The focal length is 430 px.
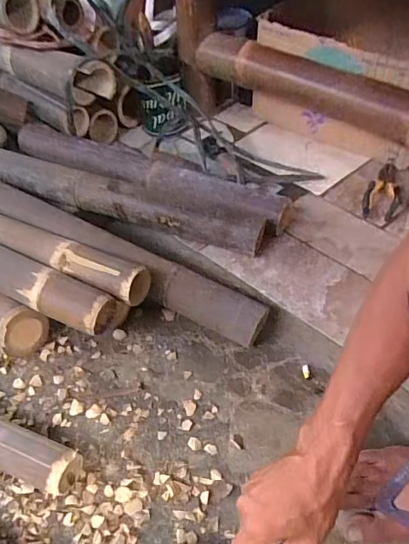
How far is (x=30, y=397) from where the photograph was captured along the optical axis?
590mm

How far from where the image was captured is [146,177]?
2.581 ft

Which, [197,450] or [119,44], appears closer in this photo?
[197,450]

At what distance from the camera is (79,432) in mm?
554

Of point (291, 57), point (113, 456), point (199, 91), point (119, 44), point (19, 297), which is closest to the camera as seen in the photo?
point (113, 456)

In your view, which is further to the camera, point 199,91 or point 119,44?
point 199,91

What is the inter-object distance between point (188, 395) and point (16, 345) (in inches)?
10.22

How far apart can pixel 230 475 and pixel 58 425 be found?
0.808 ft

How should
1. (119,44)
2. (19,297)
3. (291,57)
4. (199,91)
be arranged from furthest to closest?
(199,91) > (119,44) > (291,57) > (19,297)

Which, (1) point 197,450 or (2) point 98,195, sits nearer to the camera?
(1) point 197,450

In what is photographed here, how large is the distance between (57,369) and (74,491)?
19.1 cm

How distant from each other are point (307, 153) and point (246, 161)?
11.8 centimetres

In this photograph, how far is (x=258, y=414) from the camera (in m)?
0.571

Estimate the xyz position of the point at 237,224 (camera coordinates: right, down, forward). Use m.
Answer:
(0.048, -0.063, 0.689)

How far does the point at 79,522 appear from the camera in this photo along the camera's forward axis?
47.0 centimetres

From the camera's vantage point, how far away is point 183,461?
527 mm

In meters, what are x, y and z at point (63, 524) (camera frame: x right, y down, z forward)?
(-0.171, 0.308, 0.468)

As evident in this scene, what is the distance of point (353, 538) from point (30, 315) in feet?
1.664

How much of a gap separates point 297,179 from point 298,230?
12.1 cm

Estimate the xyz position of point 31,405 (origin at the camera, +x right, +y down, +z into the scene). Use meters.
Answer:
(-0.248, 0.193, 0.579)

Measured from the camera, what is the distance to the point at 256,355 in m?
0.643

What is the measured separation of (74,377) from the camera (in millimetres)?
614

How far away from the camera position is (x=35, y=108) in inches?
35.98
